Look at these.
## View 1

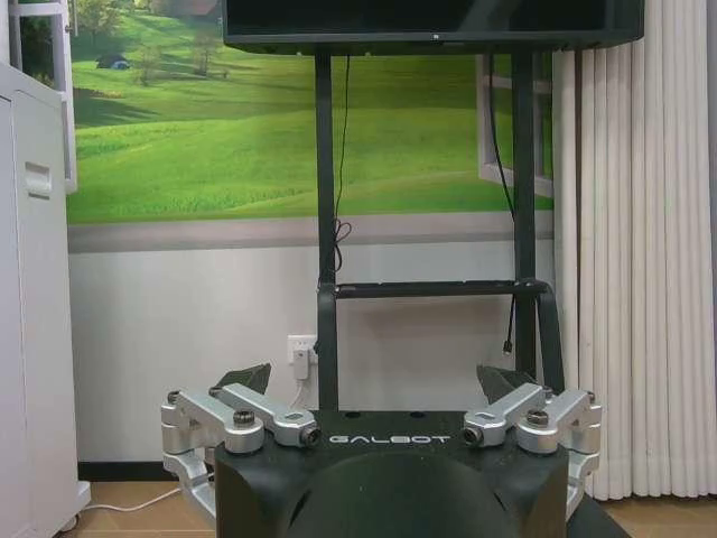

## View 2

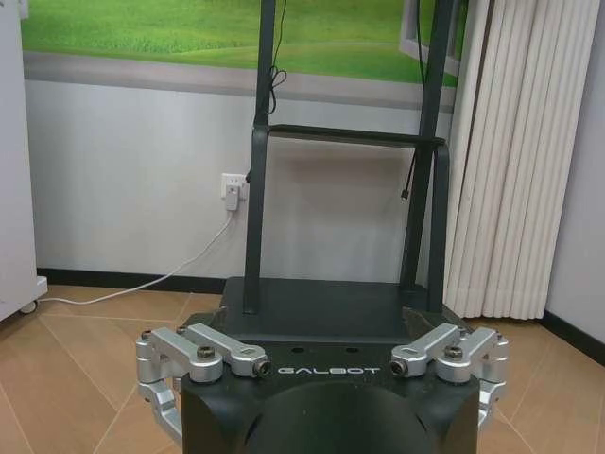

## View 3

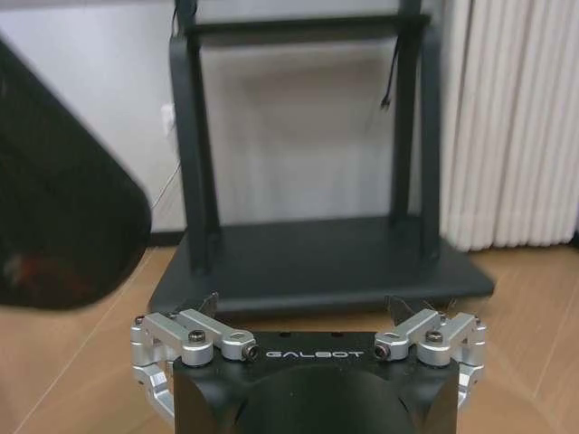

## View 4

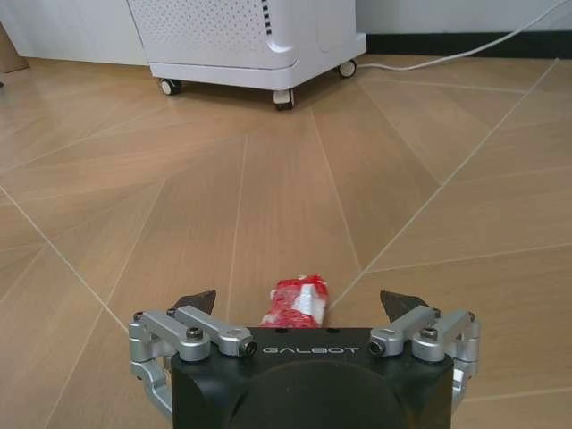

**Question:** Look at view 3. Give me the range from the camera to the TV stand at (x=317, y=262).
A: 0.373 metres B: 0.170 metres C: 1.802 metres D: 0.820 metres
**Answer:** D: 0.820 metres

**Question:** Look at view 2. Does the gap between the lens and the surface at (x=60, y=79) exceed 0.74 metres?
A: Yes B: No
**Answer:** A: Yes

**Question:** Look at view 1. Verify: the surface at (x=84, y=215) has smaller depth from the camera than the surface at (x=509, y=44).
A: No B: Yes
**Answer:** A: No

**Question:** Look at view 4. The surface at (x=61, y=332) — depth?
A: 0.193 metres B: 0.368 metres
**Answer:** B: 0.368 metres

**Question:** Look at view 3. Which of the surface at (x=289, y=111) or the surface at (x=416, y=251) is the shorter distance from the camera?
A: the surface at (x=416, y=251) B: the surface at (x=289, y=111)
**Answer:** A: the surface at (x=416, y=251)

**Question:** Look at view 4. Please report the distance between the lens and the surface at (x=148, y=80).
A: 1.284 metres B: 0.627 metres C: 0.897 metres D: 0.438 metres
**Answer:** A: 1.284 metres

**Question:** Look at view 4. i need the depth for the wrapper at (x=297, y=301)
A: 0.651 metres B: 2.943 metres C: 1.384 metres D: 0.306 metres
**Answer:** D: 0.306 metres

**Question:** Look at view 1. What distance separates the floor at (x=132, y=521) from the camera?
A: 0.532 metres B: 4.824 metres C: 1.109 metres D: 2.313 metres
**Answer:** C: 1.109 metres

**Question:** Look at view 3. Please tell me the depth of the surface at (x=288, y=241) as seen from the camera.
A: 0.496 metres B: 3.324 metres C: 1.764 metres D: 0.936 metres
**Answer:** D: 0.936 metres

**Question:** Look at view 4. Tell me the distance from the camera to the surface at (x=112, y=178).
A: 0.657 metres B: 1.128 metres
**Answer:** A: 0.657 metres

